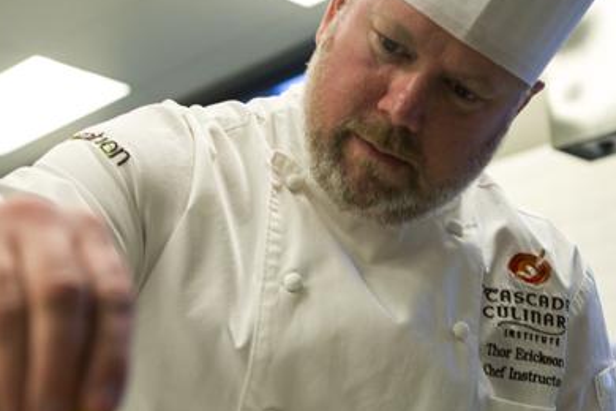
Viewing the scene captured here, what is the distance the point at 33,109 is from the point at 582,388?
14.4 feet

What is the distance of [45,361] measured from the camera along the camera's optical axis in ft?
2.06

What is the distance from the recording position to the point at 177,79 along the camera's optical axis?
565 centimetres

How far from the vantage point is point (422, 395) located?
1447 mm

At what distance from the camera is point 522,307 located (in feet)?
5.19

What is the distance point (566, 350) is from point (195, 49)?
389 cm

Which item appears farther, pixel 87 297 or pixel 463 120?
pixel 463 120

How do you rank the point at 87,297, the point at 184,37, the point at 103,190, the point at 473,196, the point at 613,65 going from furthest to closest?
the point at 184,37, the point at 613,65, the point at 473,196, the point at 103,190, the point at 87,297

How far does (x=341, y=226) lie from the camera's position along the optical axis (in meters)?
1.58

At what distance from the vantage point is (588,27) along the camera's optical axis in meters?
2.79

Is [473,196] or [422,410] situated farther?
[473,196]

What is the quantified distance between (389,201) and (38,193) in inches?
16.7

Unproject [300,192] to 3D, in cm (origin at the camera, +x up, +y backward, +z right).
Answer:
(2, -157, -1)

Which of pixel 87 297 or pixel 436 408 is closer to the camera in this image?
pixel 87 297

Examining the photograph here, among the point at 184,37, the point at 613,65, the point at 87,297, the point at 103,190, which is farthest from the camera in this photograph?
the point at 184,37

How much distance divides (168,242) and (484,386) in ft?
1.31

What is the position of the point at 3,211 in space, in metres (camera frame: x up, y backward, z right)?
(0.00, -0.71, -0.16)

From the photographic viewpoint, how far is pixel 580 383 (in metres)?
1.64

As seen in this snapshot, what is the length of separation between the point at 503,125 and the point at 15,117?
4.42m

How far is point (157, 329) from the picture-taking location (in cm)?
142

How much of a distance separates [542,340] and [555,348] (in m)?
0.02

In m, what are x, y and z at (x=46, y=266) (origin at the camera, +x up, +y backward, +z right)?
(-0.03, -0.65, -0.13)

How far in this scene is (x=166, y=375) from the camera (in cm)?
141
